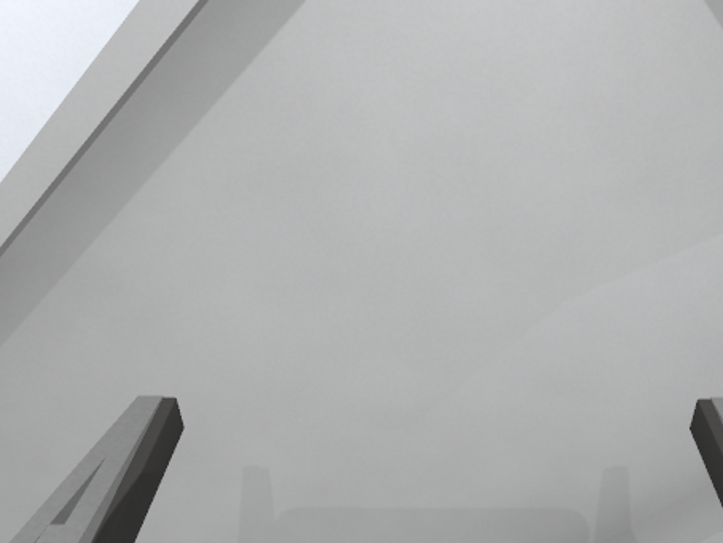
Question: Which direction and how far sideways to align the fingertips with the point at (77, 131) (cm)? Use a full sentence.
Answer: In the left-right direction, the point at (77, 131) is displaced from the claw by 6.1 cm left.

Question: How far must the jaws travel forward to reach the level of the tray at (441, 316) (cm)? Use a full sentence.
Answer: In the gripper's forward direction, the gap from the tips to the tray at (441, 316) measures 5.1 cm.

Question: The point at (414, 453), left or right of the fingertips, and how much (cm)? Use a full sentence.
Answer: Measured sideways from the fingers, the position of the point at (414, 453) is 0.7 cm left.

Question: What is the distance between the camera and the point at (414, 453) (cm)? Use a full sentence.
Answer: Looking through the camera, the point at (414, 453) is about 18.9 cm away.

